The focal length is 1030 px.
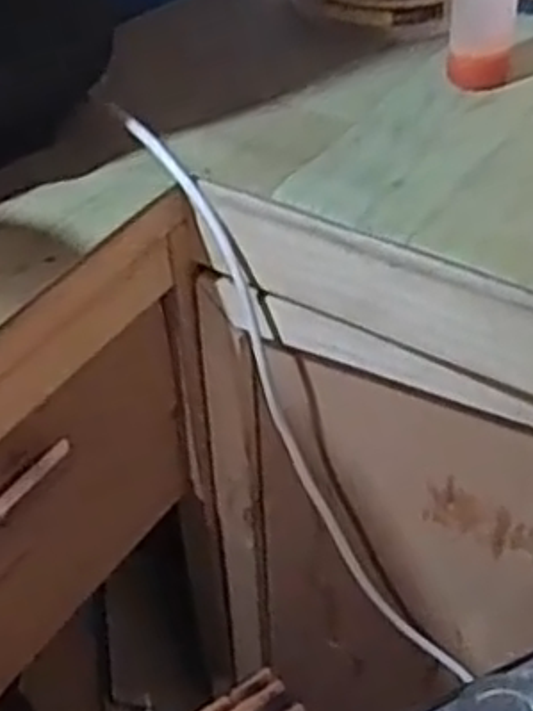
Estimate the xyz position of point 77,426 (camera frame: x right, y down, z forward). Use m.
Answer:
(-0.164, 0.063, 0.898)

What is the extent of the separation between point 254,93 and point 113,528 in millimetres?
435

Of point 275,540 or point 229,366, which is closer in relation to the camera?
point 229,366

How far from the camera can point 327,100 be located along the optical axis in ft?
3.20

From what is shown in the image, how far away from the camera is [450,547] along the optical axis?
0.98 m

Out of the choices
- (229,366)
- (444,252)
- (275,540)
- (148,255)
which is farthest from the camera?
(275,540)

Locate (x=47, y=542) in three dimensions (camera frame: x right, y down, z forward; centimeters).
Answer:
(-19.8, 16.9, 91.9)

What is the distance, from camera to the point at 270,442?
1.04m

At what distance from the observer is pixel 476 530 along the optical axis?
37.18 inches

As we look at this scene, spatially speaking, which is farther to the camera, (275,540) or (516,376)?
(275,540)

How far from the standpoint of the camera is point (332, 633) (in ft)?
3.84

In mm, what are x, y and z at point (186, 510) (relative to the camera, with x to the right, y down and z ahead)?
(-89, 172, 1129)

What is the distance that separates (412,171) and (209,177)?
165 mm

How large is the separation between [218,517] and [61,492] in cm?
26.3

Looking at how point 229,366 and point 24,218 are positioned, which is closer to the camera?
point 24,218

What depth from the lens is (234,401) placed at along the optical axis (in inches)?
40.19

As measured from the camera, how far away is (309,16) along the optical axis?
1092 mm

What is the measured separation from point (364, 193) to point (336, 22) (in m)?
0.31

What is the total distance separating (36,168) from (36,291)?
15.4cm

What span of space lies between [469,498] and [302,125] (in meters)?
0.36

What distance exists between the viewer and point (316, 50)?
1.06 meters

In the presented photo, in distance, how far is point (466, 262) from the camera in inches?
30.69

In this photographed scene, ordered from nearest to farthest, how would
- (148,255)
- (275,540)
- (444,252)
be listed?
(444,252) → (148,255) → (275,540)
